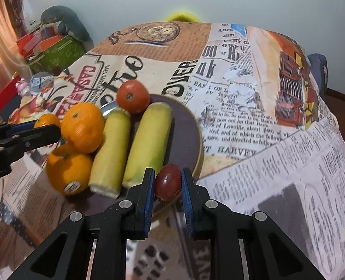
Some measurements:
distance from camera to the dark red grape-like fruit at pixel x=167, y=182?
About 109 mm from the camera.

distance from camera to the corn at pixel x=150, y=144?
About 162 mm from the camera.

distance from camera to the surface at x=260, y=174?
About 161 mm from the camera.

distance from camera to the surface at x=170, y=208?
About 155 mm from the camera.

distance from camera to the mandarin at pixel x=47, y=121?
About 124 mm from the camera.

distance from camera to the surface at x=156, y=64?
About 341 mm from the camera.

